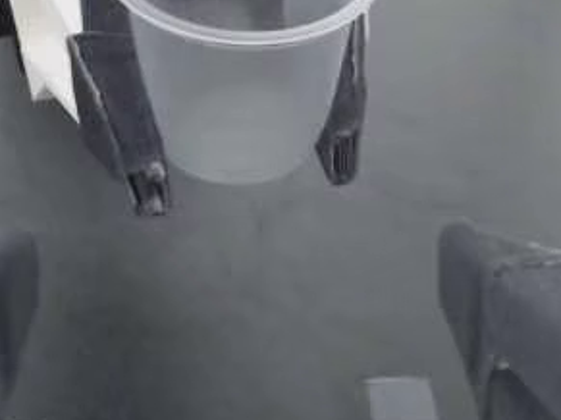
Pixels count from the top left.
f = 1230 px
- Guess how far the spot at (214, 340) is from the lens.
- ~35.5 centimeters
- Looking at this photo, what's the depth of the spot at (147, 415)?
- ~33.2 centimeters
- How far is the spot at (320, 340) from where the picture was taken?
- ~35.9 centimeters
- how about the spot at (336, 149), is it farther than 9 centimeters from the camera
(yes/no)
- yes
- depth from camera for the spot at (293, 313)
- ~36.6 centimeters
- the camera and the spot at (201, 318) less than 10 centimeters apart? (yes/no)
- no
